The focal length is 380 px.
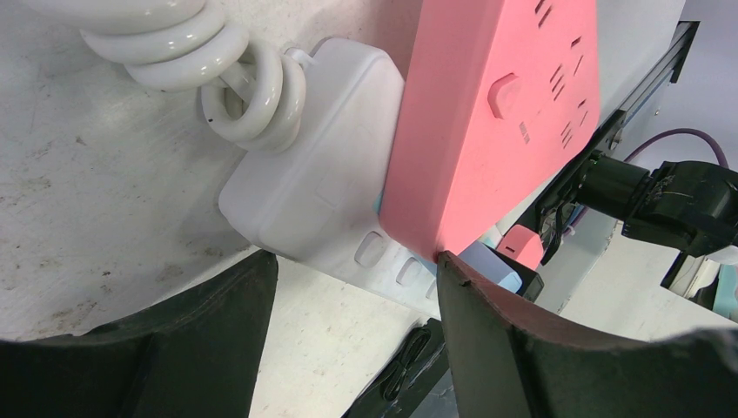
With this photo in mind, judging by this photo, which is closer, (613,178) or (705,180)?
(705,180)

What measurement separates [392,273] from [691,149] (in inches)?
27.36

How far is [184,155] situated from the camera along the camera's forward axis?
4.84 inches

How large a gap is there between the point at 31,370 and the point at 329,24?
13.1cm

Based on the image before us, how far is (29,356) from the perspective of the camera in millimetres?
44

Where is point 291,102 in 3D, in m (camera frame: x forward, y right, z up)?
(0.111, -0.022, 0.033)

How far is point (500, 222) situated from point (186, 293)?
0.296 metres

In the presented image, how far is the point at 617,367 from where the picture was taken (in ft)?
0.147

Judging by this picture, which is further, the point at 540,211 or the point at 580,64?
the point at 540,211

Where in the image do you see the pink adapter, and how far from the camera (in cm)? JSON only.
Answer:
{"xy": [496, 113], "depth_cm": 12.6}

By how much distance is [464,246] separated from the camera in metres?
0.159

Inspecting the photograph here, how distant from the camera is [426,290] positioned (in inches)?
8.36

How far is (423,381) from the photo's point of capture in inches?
15.21

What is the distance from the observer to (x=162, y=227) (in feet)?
0.421

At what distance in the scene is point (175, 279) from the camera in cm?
14.1

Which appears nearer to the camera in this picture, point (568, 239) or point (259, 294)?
point (259, 294)

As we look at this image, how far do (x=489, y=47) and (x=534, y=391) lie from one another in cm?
9.2

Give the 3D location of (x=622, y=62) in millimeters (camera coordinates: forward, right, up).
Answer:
(392, 270, 160)
